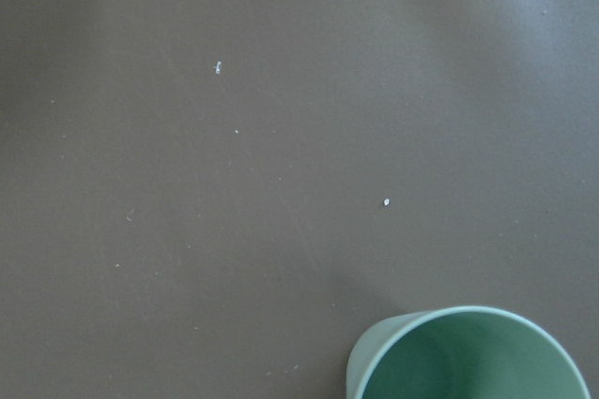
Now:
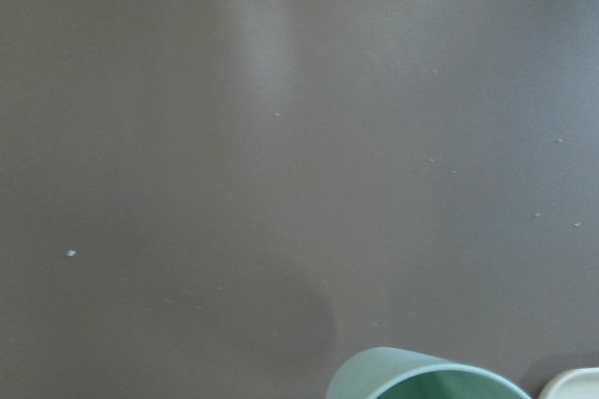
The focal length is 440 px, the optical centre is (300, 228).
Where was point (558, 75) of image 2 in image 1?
out of view
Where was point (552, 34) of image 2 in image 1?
out of view
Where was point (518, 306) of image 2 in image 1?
out of view
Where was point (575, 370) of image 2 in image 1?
out of view
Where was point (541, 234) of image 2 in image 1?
out of view
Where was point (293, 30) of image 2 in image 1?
out of view
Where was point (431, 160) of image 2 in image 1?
out of view
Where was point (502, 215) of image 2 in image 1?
out of view
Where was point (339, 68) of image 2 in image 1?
out of view
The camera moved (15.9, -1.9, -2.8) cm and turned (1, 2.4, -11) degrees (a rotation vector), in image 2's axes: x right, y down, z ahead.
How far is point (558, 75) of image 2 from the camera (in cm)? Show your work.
Match in image 1: out of view, so can't triangulate
Estimated depth: about 32.5 cm
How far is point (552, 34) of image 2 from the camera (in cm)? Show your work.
Match in image 1: out of view, so can't triangulate
Estimated depth: about 33.0 cm
